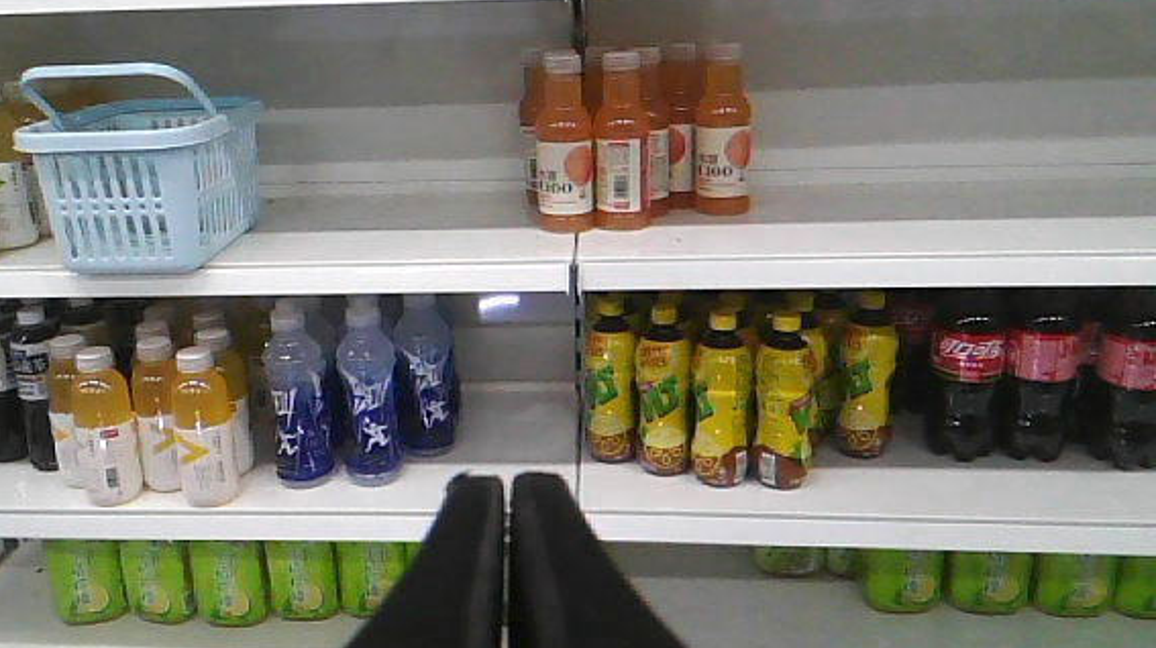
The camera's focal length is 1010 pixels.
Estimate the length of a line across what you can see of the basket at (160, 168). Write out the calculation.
Physical size: about 24.8 cm
Endpoints: (35, 168), (255, 168)
Apparent size = 255 - 35 = 220 px
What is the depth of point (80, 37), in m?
1.367
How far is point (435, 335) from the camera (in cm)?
124.5
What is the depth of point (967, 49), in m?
1.254
